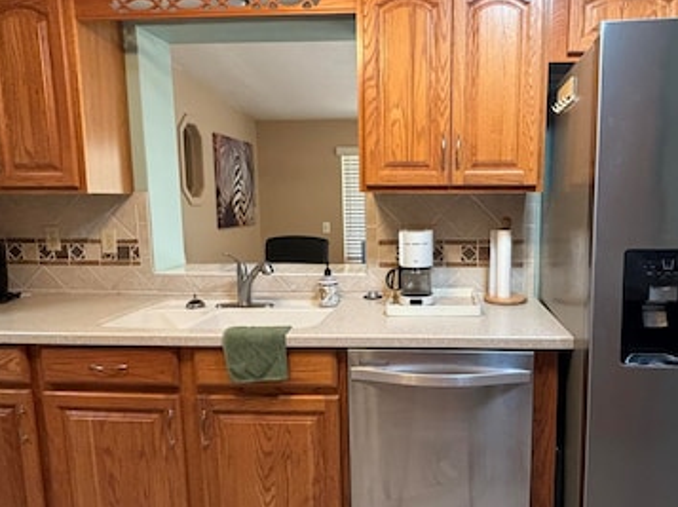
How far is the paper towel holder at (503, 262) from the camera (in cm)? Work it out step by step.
Opposite edges: (503, 219), (520, 304)
Physical size ≈ 35.8 cm
Size in the image = √((520 − 503)² + (304 − 219)²) = 87 px
Focal length ≈ 530 px
Distance from the camera = focal length × physical size / size in the image = 530 × 35.8 / 87 = 218.1 cm
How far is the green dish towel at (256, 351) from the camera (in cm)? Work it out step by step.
Opposite edges: (223, 355), (287, 355)
Physical size ≈ 21.5 cm
Size in the image = 287 − 223 = 64 px
Distance from the camera = focal length × physical size / size in the image = 530 × 21.5 / 64 = 178.0 cm
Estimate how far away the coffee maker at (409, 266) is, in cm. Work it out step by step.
Opposite edges: (411, 229), (408, 304)
Physical size ≈ 30.0 cm
Size in the image = √((411 − 408)² + (304 − 229)²) = 75 px
Distance from the camera = focal length × physical size / size in the image = 530 × 30.0 / 75 = 212.0 cm
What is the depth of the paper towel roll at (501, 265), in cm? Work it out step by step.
Opposite edges: (501, 228), (500, 300)
Physical size ≈ 29.2 cm
Size in the image = √((501 − 500)² + (300 − 228)²) = 72 px
Distance from the camera = focal length × physical size / size in the image = 530 × 29.2 / 72 = 214.9 cm
